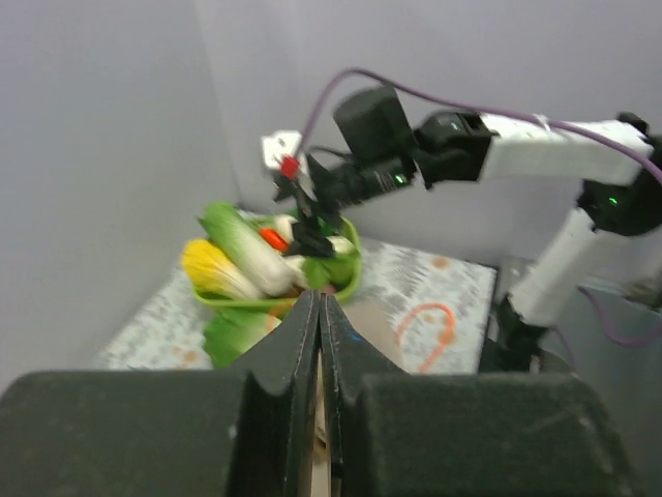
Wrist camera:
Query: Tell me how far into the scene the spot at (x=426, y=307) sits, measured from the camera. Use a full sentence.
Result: From the look of it, the spot at (x=426, y=307) is 34.0 inches from the camera.
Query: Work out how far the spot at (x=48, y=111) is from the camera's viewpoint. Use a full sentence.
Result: From where the picture was taken, the spot at (x=48, y=111) is about 26.0 inches away.
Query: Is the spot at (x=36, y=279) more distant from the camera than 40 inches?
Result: no
